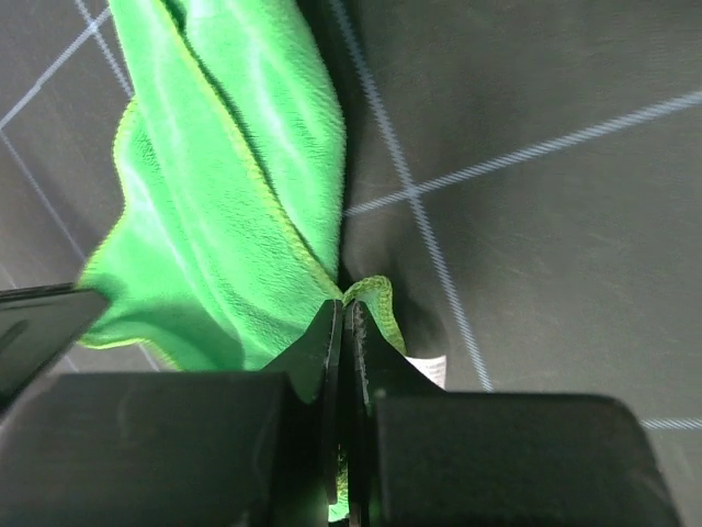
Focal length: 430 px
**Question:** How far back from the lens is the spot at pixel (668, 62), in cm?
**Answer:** Roughly 10.8 centimeters

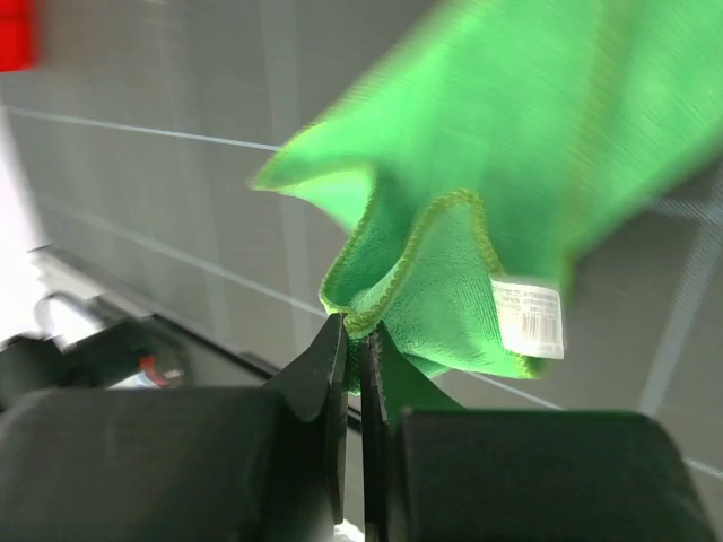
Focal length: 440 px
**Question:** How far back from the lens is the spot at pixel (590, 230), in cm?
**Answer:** Roughly 17.9 centimeters

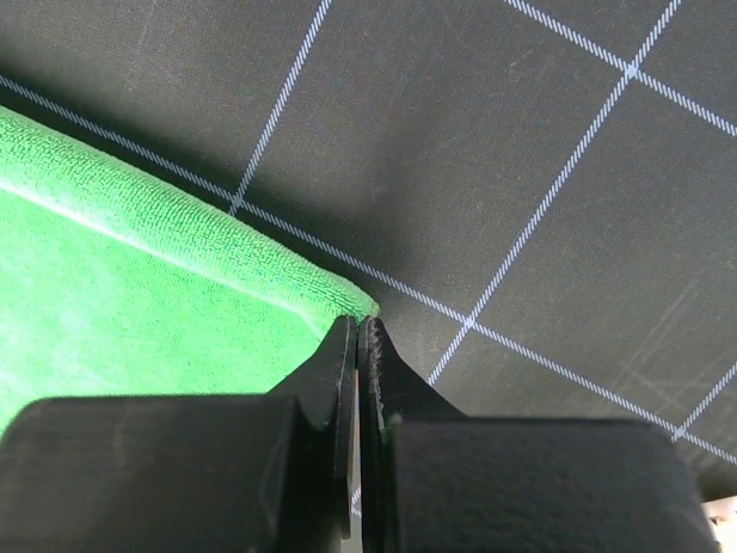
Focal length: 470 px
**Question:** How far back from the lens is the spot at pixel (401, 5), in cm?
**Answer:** Roughly 16.0 centimeters

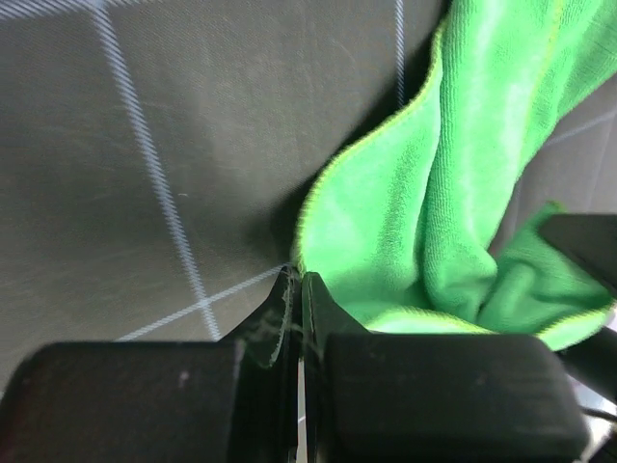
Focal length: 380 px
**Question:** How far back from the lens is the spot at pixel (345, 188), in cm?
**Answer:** Roughly 16.2 centimeters

